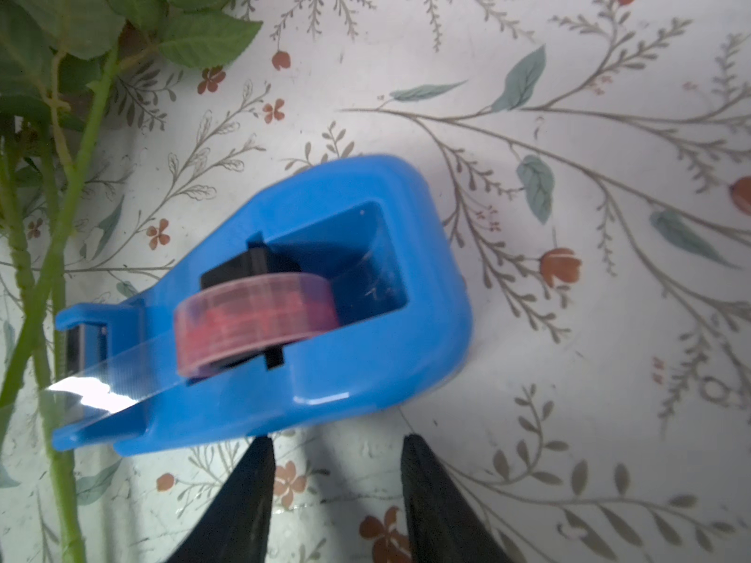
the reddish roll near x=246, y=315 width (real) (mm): 18
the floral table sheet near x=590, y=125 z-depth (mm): 106
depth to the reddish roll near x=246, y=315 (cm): 8
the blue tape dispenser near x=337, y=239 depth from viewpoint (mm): 93
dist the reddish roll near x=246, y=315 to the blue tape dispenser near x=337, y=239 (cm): 3
